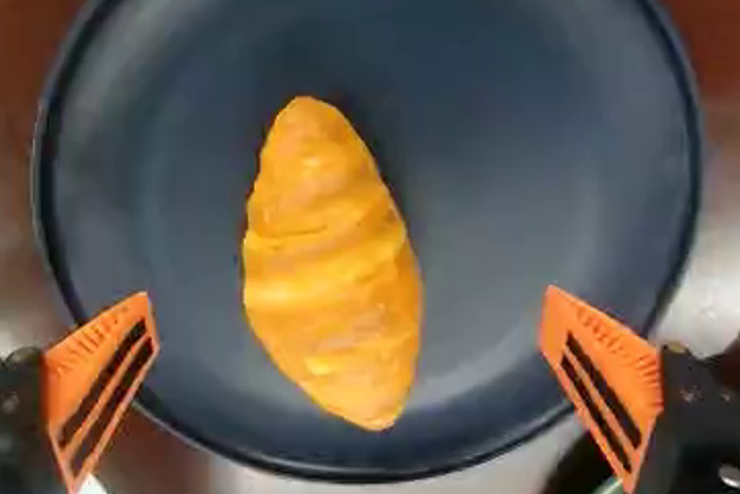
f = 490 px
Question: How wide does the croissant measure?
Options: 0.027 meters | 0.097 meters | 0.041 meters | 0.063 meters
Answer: 0.063 meters

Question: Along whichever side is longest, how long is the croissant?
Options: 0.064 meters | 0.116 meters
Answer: 0.116 meters

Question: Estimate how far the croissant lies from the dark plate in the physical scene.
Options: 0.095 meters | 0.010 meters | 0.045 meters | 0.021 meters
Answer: 0.095 meters

